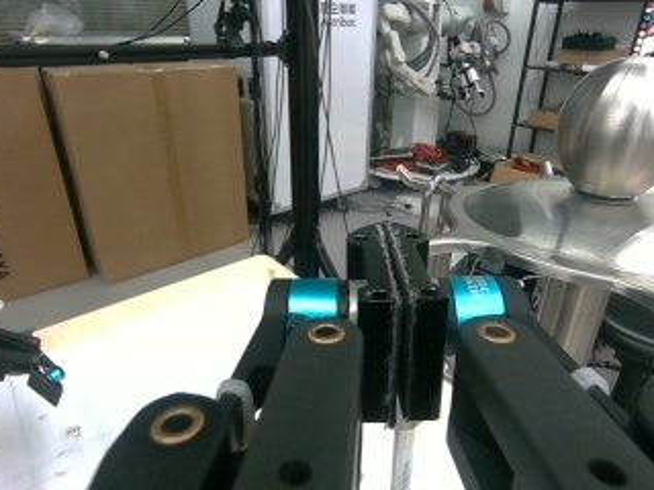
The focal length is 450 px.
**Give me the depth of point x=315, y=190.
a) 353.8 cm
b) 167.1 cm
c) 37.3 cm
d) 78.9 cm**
b

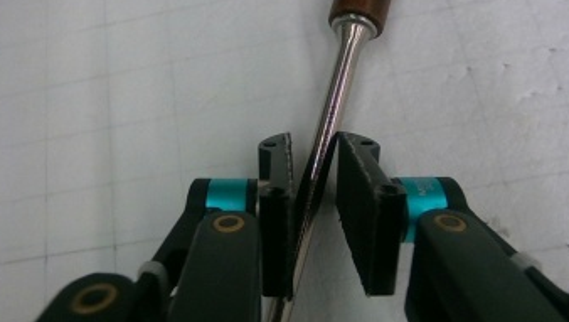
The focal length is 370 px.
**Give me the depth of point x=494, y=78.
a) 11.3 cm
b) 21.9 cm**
a

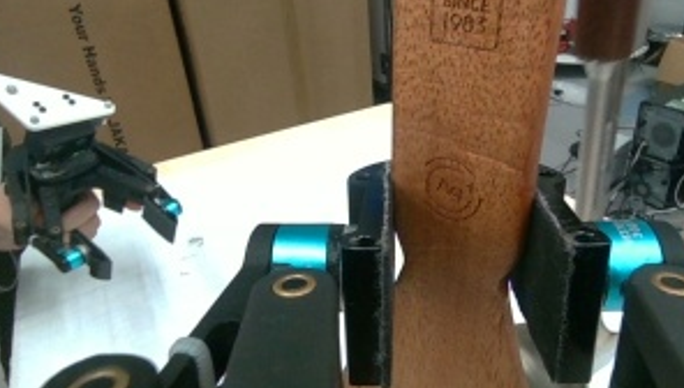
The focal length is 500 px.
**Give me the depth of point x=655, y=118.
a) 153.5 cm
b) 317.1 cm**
a

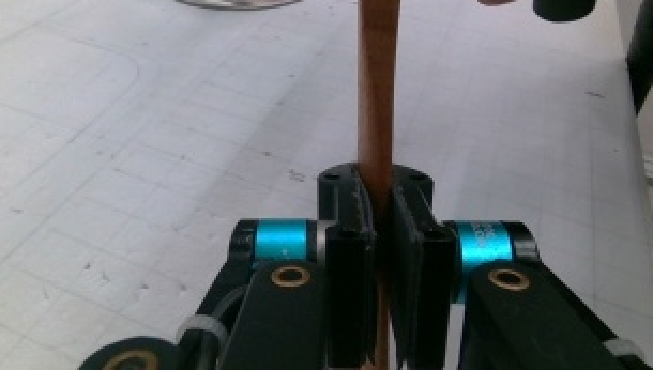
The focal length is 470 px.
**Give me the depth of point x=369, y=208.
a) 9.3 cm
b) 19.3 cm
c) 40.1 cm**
a

